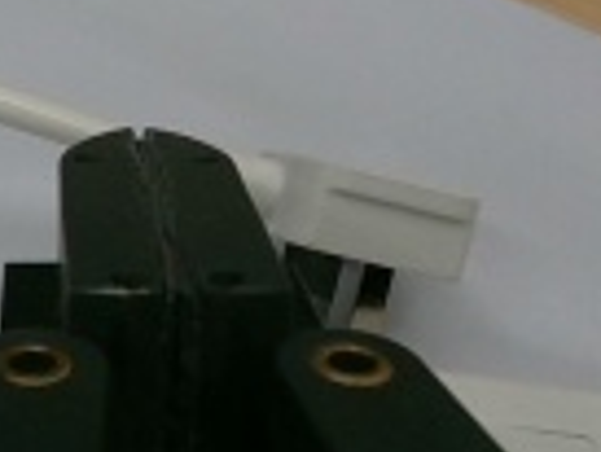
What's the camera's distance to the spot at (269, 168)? About 18.4 cm
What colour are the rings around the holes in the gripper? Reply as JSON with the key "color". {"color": "gold"}
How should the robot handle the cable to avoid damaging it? Hold it gently but firmly near the connector, and avoid bending or yanking the cord.
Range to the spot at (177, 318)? About 7.8 cm
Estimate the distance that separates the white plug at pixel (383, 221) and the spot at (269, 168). About 2.3 cm
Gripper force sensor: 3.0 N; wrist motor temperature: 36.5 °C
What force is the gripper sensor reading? The gripper force sensor reads 3.0 N.
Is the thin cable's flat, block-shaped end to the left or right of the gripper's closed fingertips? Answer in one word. Right
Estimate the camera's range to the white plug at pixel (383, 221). About 18.0 cm
